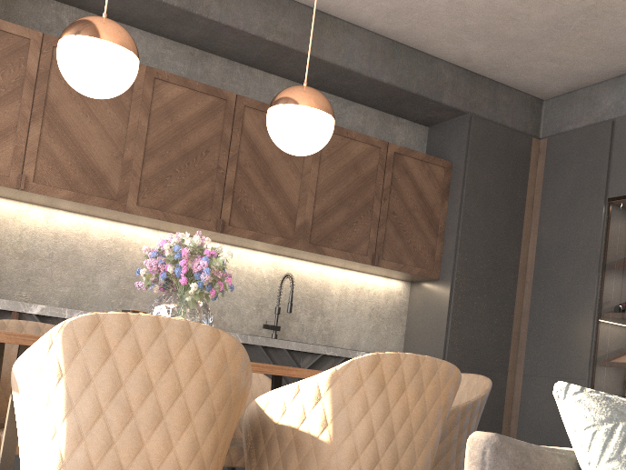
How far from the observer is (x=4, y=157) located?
14.5 ft

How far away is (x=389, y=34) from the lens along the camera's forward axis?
5458mm

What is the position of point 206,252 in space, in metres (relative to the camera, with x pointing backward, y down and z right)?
(-2.55, 0.06, -0.33)

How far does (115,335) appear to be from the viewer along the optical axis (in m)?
1.67

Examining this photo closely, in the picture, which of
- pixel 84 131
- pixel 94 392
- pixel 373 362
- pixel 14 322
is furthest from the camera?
pixel 84 131

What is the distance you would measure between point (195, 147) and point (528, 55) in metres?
2.31

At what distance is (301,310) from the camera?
18.2 ft

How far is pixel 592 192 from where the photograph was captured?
217 inches

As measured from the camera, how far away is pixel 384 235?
5.53 metres

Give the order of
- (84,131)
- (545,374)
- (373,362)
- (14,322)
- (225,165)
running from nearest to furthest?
(373,362)
(14,322)
(84,131)
(225,165)
(545,374)

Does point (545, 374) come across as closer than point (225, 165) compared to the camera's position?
No

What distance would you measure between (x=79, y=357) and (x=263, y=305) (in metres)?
3.76

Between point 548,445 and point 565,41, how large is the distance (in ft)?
8.77

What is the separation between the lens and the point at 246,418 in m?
2.14

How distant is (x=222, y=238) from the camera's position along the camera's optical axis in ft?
16.9

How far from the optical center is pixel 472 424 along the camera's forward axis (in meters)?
2.79

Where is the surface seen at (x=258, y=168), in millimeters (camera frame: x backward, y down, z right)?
(-5114, -406, -336)

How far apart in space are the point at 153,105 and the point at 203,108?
0.31 meters

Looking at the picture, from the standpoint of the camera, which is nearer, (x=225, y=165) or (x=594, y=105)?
(x=225, y=165)

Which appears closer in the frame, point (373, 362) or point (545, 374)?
point (373, 362)

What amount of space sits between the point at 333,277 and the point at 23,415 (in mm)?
3985

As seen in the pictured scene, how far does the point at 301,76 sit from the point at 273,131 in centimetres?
286

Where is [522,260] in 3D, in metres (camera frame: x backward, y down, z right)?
(-5.90, 0.19, 1.56)
